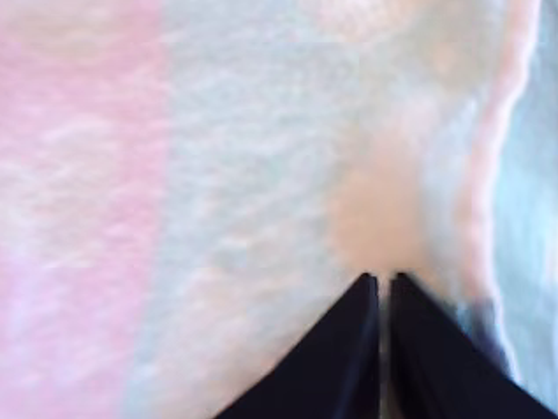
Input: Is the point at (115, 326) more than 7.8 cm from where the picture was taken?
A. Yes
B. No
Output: A.
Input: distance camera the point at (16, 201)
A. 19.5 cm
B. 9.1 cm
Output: A.
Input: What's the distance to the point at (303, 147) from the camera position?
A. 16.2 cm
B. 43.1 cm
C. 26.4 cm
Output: A.
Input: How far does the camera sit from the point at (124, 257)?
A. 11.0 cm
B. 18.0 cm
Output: B.
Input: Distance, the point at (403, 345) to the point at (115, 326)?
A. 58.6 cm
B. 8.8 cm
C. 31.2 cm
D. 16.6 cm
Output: B.
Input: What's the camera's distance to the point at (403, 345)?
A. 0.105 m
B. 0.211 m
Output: A.
